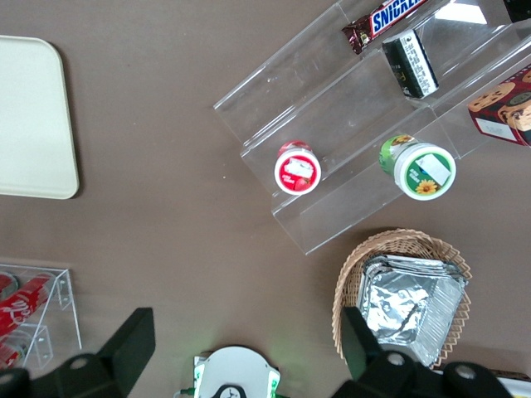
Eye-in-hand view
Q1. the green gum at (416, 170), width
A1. ~0.053 metres

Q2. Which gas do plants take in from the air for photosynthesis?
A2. Carbon dioxide

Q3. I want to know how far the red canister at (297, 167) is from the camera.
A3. ~0.387 metres

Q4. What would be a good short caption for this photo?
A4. Snacks on a clear rack beside a basket and a white tray on a tabletop.

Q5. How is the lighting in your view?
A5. Fairly even, with soft shadows

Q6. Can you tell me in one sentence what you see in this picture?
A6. I see a brownish-grey tabletop from above, with a clear stepped rack of small snacks and tubs, a wicker basket holding a silver foil packet, a white tray, a clear bin of red bottles or cans, and parts of a gripper at the bottom.

